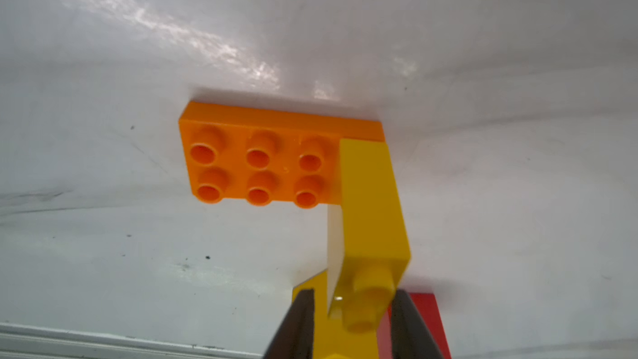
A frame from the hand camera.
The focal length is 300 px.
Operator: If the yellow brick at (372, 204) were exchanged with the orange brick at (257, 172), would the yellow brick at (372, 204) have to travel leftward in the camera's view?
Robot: yes
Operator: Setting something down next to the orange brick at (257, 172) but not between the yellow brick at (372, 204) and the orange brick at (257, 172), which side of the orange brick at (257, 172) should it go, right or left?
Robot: left
